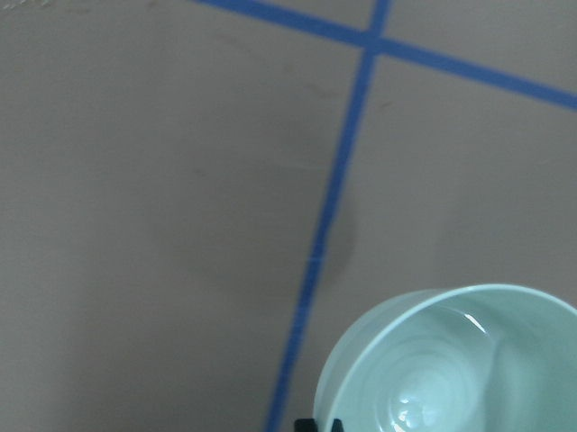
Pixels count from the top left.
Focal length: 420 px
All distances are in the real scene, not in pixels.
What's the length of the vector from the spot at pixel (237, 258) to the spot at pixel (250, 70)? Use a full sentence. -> The 3D distance between the spot at pixel (237, 258) and the spot at pixel (250, 70) comes to 113 mm.
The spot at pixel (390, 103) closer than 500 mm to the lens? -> Yes
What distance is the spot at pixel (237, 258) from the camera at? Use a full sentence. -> The scene depth at the spot at pixel (237, 258) is 261 mm.
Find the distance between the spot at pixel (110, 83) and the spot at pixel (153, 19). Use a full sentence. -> As the crow flies, the spot at pixel (110, 83) to the spot at pixel (153, 19) is 43 mm.
